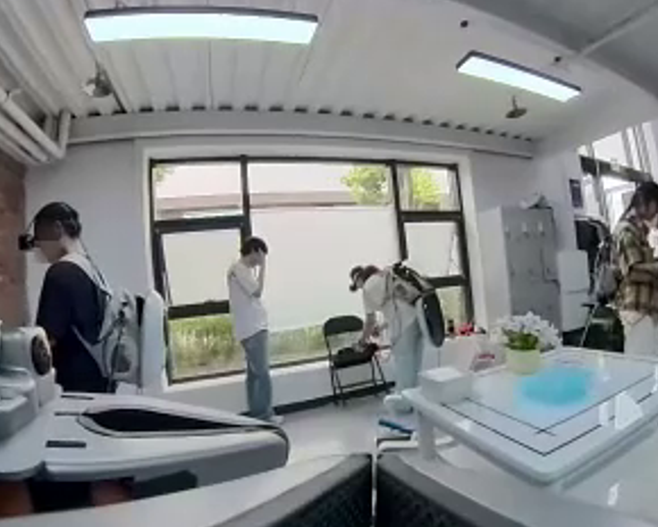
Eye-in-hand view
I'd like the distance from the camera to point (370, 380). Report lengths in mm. Its depth is about 3382mm.
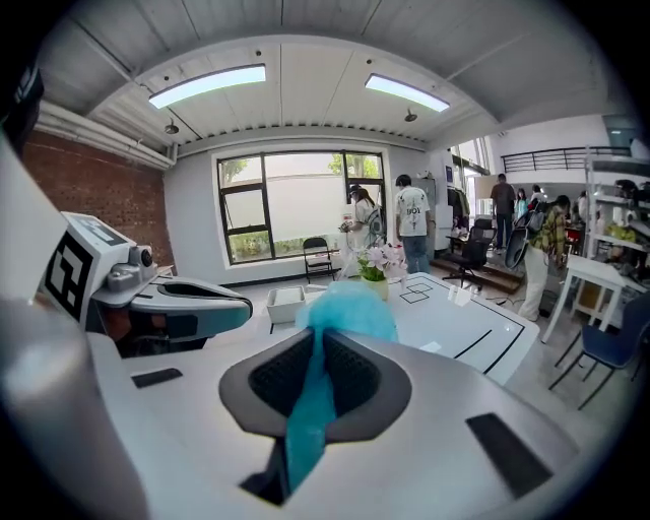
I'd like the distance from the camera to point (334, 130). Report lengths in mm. Its depth is about 2468mm.
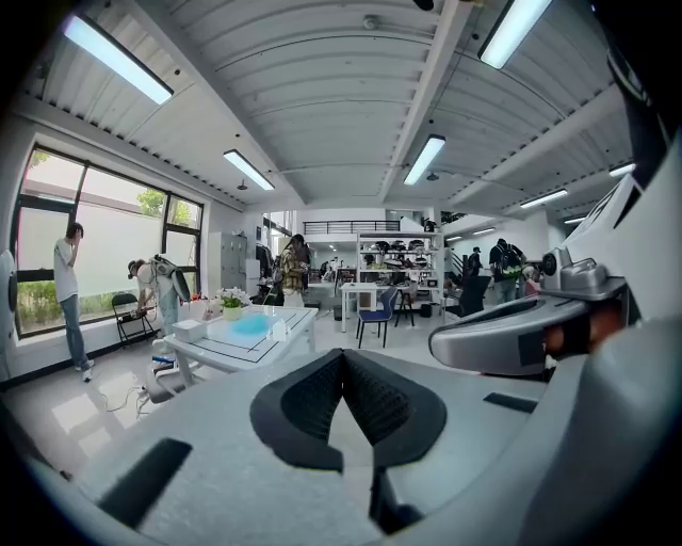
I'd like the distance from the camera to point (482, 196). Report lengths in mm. Its depth is about 3141mm.
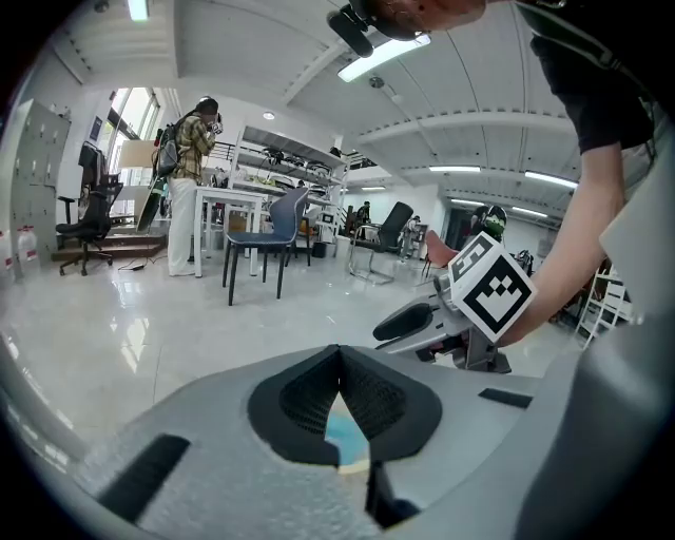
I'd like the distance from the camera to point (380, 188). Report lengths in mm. Its depth is about 5396mm.
